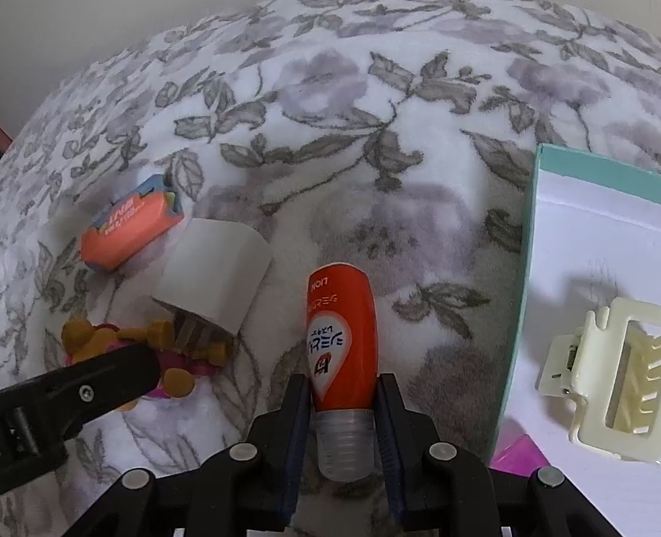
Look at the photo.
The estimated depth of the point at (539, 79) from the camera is 6.7 in.
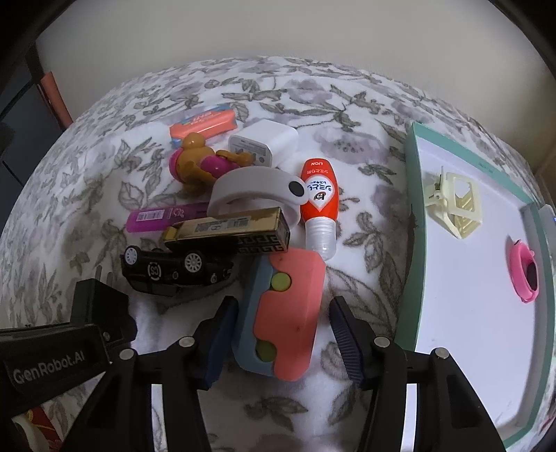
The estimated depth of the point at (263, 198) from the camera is 4.2 in.
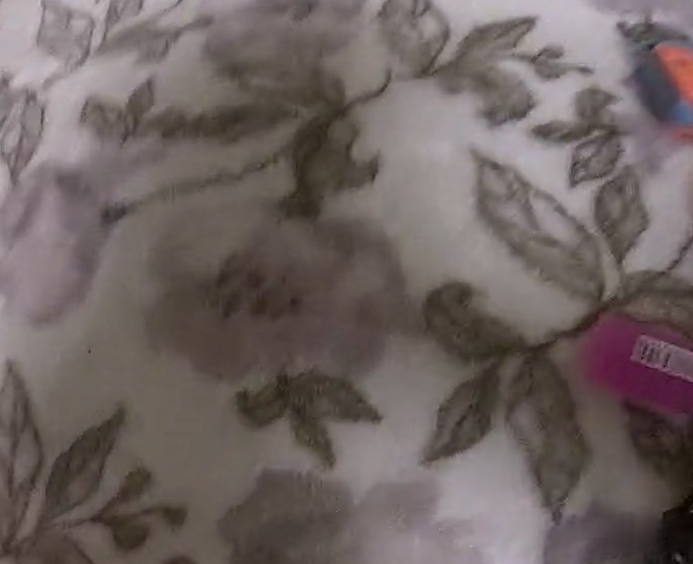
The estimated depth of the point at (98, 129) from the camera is 8.3 in.
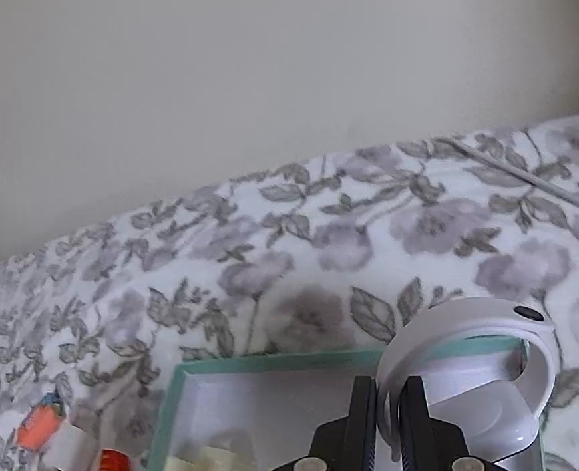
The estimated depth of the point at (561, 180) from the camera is 11.0 in.
